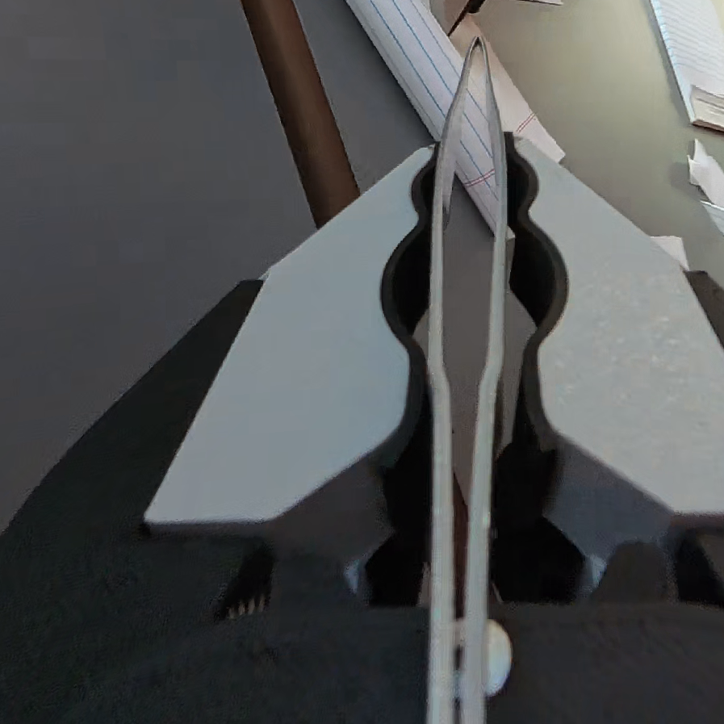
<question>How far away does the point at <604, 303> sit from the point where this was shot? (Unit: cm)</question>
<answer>8.6 cm.</answer>
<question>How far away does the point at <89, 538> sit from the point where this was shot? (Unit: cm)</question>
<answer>7.4 cm.</answer>
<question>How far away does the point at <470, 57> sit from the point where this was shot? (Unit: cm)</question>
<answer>24.9 cm.</answer>
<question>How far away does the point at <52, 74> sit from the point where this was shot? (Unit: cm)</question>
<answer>15.9 cm.</answer>
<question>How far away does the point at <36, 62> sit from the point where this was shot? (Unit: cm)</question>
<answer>15.7 cm.</answer>
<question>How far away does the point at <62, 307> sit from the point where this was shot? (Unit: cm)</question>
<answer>15.5 cm.</answer>
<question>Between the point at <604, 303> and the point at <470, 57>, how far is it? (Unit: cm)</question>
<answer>20.3 cm.</answer>
